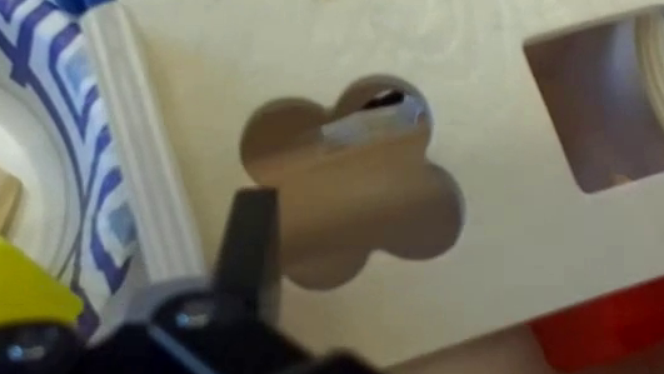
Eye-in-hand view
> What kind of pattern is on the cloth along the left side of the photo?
Blue and white pattern
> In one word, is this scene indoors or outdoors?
Indoors
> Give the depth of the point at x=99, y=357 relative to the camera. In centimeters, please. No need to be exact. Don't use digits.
Twelve centimetres.
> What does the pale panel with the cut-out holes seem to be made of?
It seems to be made of light-coloured wood.
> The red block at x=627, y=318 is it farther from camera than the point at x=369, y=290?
Yes.
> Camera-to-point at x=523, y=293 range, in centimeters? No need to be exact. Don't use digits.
Seventeen centimetres.
